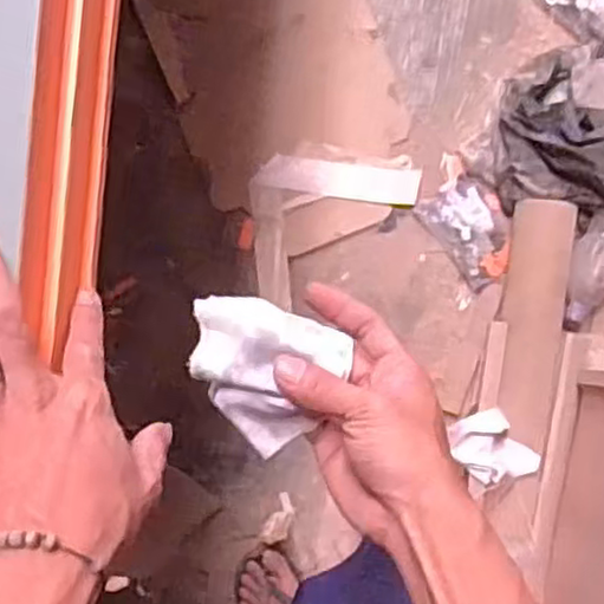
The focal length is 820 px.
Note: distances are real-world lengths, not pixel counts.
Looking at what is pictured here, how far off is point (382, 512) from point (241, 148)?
98.2 cm

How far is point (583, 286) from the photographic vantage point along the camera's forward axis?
1.275 meters

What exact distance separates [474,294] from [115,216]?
0.573 metres

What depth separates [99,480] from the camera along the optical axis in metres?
0.396

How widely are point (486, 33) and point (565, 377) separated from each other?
1.794 feet

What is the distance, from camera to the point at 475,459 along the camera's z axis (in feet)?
3.905

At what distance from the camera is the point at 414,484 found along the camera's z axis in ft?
1.403

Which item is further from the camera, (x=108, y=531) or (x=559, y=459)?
(x=559, y=459)

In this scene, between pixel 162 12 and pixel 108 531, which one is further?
pixel 162 12

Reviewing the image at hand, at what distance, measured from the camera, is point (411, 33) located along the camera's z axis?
52.68 inches

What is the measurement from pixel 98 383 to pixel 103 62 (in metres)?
0.195

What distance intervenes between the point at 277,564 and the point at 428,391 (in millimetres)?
917

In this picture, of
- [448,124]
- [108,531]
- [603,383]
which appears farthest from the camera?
[448,124]

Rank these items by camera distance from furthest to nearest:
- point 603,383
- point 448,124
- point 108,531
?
point 448,124 > point 603,383 > point 108,531

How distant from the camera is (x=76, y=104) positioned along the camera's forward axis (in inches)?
18.74

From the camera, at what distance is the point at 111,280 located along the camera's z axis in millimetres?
1296

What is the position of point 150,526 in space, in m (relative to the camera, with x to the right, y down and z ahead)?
(-0.250, 0.369, 1.316)

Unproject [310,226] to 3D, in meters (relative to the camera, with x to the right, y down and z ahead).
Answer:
(0.013, -0.117, 1.344)

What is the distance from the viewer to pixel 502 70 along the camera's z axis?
52.39 inches

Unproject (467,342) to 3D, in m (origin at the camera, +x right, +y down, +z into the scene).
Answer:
(0.267, 0.067, 1.325)

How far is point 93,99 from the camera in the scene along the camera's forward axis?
1.634 feet

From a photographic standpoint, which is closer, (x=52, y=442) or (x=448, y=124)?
(x=52, y=442)

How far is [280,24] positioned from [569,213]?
53.2 centimetres
